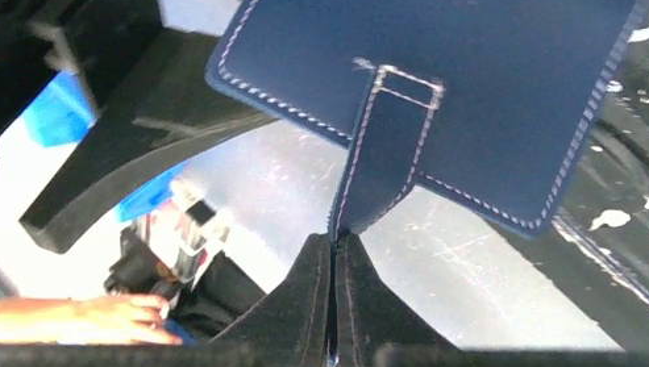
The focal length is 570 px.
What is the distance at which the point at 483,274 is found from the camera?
18.50 inches

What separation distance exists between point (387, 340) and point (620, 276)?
35.3cm

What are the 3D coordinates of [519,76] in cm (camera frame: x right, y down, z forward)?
(5.4, -2.9, 15.5)

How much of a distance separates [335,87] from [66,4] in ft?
0.30

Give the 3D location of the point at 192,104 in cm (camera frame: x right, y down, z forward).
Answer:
(-4.7, -2.9, 20.7)

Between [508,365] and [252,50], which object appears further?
[252,50]

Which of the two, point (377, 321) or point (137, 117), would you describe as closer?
point (377, 321)

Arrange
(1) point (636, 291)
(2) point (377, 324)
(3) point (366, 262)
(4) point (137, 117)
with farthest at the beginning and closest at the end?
(1) point (636, 291)
(4) point (137, 117)
(3) point (366, 262)
(2) point (377, 324)

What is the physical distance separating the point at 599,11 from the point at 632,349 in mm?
331

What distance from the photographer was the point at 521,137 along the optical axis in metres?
0.15

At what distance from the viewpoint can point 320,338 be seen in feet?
0.27

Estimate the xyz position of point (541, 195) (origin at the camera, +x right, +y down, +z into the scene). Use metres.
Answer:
(0.057, 0.003, 0.149)

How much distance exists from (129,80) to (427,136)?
12.1 centimetres

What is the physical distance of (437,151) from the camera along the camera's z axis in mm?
151

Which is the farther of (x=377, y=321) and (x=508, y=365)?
(x=377, y=321)

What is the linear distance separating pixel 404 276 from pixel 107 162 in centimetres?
40.3

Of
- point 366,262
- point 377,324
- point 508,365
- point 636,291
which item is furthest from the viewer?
point 636,291

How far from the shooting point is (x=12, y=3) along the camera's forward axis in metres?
0.17

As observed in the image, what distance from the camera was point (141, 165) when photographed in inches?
7.86

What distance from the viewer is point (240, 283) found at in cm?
91.5

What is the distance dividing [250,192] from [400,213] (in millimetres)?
233

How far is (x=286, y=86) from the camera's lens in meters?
0.15

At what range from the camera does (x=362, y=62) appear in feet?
0.51
